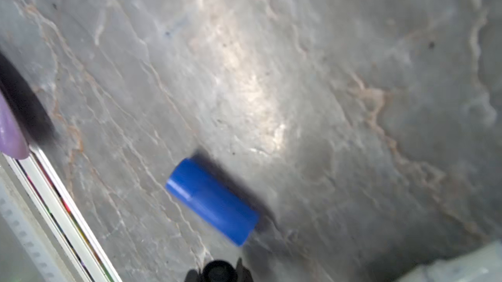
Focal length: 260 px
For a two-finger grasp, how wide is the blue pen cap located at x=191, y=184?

About 1.3 cm across.

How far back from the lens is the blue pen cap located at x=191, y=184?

Estimated at 9.5 cm.

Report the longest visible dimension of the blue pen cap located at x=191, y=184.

Maybe 3.5 cm.

